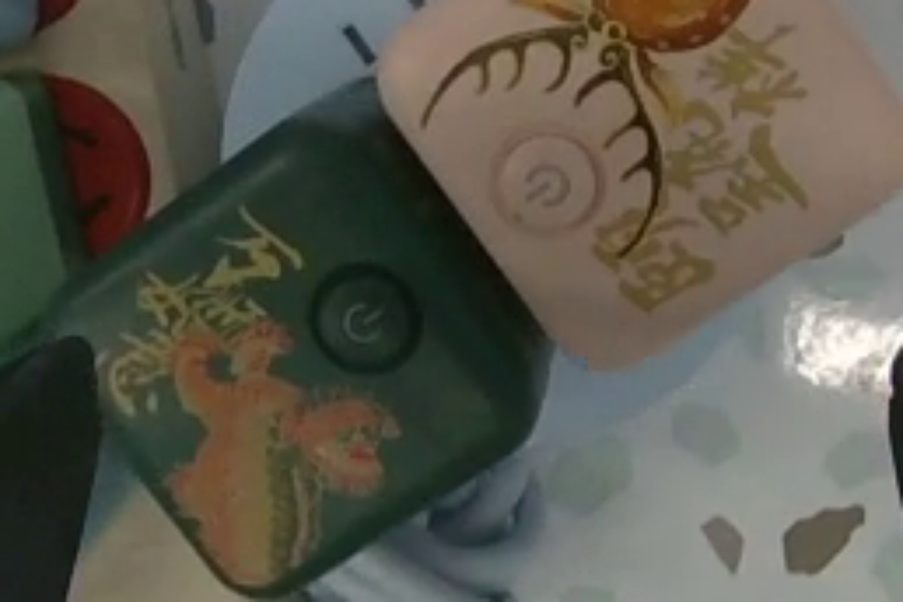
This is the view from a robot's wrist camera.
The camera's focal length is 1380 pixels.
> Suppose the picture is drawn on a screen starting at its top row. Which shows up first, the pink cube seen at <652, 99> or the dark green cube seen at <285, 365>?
The pink cube.
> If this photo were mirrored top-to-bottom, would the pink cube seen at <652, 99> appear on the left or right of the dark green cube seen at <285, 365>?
Right.
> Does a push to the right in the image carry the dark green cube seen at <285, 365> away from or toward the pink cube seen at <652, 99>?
Toward.
